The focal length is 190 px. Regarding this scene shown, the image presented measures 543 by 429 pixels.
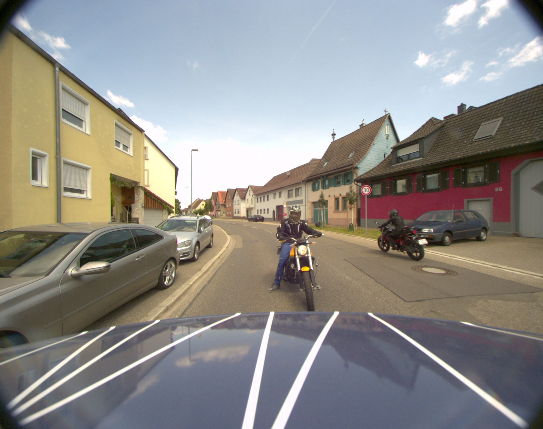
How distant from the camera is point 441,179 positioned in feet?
39.7

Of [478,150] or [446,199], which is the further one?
[446,199]

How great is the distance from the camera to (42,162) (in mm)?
6325

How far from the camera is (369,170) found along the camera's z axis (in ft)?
62.8

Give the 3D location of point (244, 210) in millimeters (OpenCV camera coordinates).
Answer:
(-8315, -1772, 56532)

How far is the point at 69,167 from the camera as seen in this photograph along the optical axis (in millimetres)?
7225

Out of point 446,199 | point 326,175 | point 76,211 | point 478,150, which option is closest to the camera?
point 76,211

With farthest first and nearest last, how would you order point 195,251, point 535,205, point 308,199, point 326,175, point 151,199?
1. point 308,199
2. point 326,175
3. point 151,199
4. point 535,205
5. point 195,251

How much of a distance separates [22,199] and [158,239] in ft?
18.1

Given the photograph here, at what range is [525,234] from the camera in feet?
30.4

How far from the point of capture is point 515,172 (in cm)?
936

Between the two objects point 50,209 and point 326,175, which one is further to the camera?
point 326,175

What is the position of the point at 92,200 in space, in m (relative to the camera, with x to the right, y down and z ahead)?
(-7.85, -0.68, 8.31)

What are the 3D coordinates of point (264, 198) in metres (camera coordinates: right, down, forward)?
(-1.86, -3.98, 41.50)

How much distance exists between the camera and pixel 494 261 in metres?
5.72

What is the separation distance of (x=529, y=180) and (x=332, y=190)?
14037mm

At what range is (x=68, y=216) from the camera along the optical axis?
7227mm

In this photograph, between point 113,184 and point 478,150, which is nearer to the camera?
point 113,184

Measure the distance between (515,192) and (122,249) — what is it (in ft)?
52.3

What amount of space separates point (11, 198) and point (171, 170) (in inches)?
691

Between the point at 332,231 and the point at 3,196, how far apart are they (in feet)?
50.8

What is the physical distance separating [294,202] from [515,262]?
971 inches

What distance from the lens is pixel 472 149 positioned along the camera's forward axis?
10.8 metres
